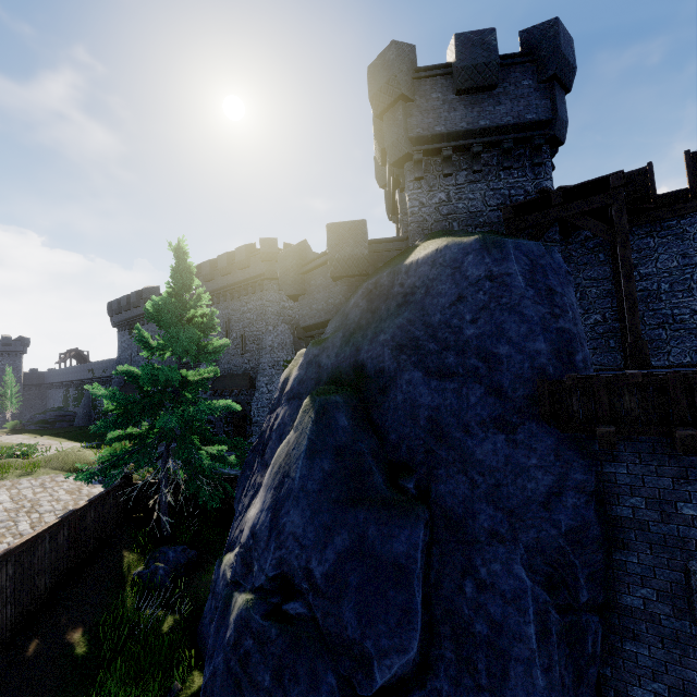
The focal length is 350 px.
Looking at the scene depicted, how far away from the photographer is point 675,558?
5.70 m

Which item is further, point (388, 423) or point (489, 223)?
point (489, 223)

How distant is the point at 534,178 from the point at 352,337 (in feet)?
28.1

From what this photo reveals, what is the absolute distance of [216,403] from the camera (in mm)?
12422

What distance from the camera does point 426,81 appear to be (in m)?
12.1

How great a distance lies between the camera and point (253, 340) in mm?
29234

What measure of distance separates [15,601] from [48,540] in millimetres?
1288

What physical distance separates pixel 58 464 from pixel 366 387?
16253 millimetres

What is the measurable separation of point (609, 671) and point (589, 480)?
11.0 ft

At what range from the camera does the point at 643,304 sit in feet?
37.4

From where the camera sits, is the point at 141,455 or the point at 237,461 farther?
the point at 237,461

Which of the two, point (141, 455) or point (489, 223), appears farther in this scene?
point (489, 223)

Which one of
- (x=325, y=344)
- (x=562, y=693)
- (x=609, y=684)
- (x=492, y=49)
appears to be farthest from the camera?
(x=492, y=49)

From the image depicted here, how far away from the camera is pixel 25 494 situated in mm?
12914

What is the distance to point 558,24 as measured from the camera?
11.2 m

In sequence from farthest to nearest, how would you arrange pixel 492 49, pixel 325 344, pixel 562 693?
pixel 492 49
pixel 325 344
pixel 562 693

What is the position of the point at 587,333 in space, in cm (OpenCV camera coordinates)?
(840, -52, 1225)

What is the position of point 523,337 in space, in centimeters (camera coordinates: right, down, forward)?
(378, -25, 754)

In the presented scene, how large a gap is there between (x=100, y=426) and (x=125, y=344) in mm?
38644

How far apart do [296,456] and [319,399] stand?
137cm

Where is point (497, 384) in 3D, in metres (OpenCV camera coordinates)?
(3.09, 0.76, 7.25)

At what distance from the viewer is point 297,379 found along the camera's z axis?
10.5 metres

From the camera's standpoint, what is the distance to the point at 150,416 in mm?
12117
